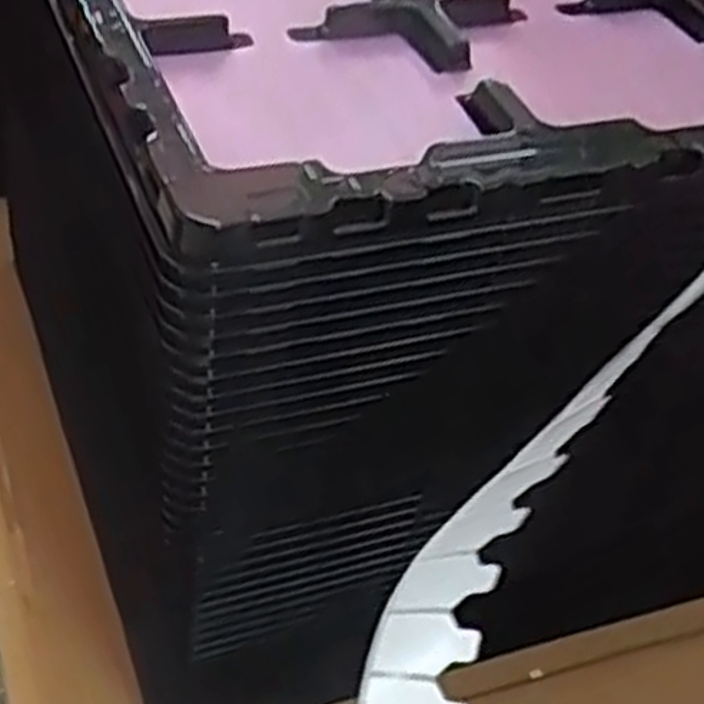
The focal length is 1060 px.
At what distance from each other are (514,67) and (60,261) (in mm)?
660

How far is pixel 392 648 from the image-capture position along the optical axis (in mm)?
274

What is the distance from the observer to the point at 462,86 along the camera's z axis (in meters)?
0.356

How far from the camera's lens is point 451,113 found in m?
0.352

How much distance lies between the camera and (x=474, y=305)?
1.078 feet

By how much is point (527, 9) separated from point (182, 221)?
0.180m

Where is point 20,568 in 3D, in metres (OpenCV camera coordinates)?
(-0.176, 0.115, 0.544)

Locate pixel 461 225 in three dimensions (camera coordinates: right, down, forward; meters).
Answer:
(0.031, -0.035, 0.307)

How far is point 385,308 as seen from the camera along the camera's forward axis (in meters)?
0.318

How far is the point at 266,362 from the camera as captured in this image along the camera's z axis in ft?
1.026

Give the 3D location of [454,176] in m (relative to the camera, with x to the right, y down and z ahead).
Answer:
(0.028, -0.048, 0.300)

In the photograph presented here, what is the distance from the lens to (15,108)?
2.713 feet

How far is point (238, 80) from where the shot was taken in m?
0.354

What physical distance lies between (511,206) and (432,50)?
3.27 inches

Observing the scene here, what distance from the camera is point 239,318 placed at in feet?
0.978
